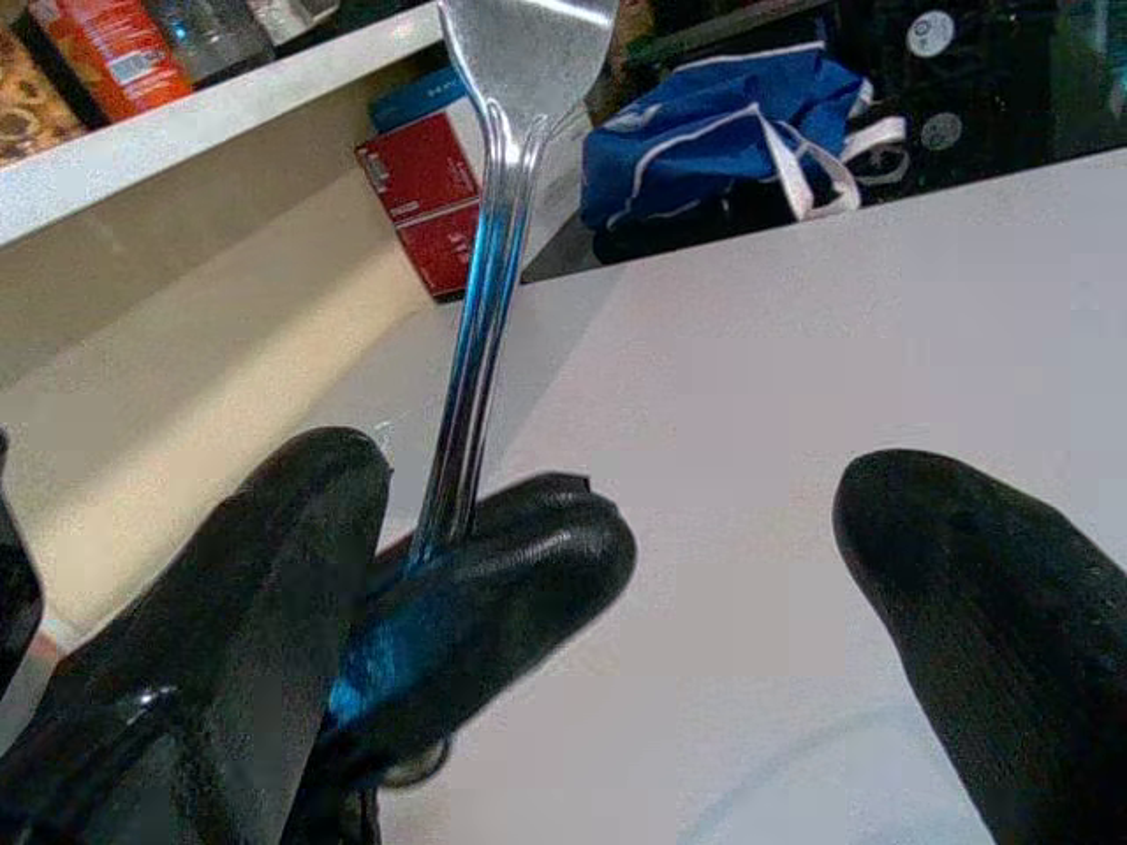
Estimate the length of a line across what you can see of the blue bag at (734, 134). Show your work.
Actual size ≈ 34.5 cm
Edge pixels: (587, 141), (903, 126)
Size in pixels = sqrt((903 - 587)^2 + (141 - 126)^2) = 316 px
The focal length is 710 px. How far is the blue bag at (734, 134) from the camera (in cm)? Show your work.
Distance from the camera = focal length * actual size / size in pixels = 710 * 34.5 / 316 = 77.5 cm
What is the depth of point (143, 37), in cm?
50.5
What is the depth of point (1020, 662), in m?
0.067
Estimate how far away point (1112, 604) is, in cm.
6.4
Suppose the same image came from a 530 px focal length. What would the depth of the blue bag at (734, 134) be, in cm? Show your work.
Distance from the camera = focal length * actual size / size in pixels = 530 * 34.5 / 316 = 57.9 cm
